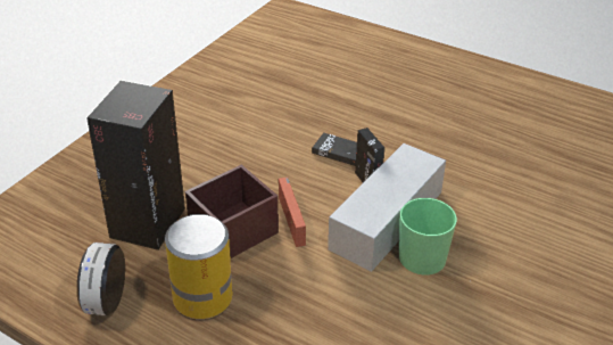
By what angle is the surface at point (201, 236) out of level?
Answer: 0 deg
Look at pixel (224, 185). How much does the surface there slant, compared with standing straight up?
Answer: 0 deg
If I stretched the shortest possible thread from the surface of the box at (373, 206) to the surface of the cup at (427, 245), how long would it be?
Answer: 0.7 cm
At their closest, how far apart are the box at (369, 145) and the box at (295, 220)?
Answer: 11.1 cm
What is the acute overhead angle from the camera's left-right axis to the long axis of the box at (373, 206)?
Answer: 55 deg
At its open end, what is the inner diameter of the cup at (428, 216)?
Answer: 6.6 cm
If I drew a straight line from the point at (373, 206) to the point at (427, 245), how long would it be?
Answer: 9.0 cm
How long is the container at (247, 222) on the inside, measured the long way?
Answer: 8.3 cm
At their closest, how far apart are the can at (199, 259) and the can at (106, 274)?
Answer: 6.3 cm
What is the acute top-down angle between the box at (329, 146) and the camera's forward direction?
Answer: 66 deg
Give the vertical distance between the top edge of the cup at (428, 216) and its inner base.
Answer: 6.8 cm
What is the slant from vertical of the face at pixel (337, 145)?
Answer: 90 deg
